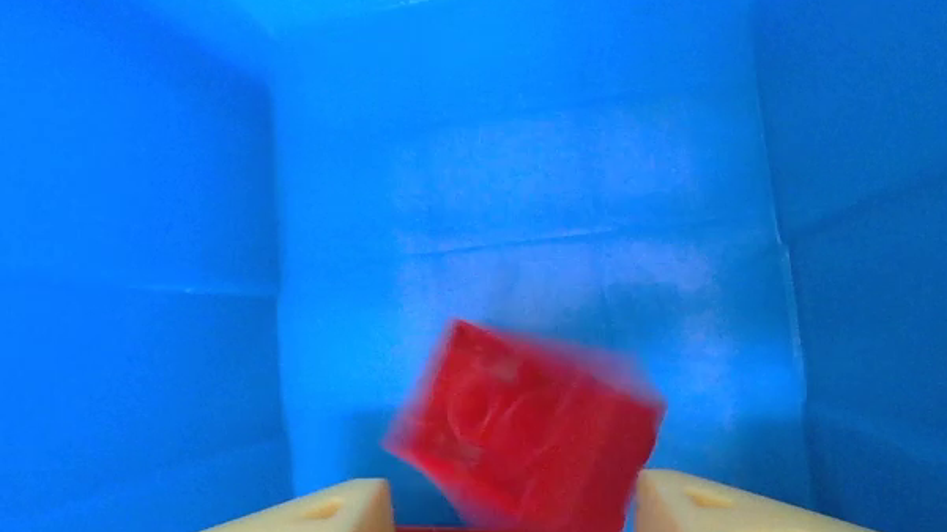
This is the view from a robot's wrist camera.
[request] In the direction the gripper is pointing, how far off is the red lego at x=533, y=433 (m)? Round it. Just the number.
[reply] 0.02
